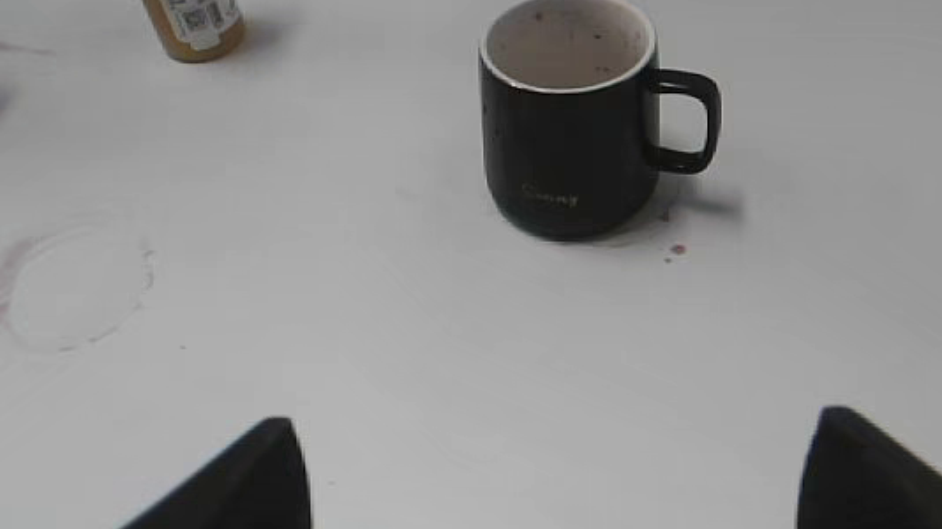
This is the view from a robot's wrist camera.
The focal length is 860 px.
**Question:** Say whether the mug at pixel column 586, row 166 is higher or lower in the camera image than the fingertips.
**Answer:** higher

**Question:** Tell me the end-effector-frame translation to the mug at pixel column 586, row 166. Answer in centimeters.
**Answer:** right by 1.7 cm / down by 3.3 cm / forward by 28.5 cm

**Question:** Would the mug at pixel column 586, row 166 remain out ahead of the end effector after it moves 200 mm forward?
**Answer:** yes

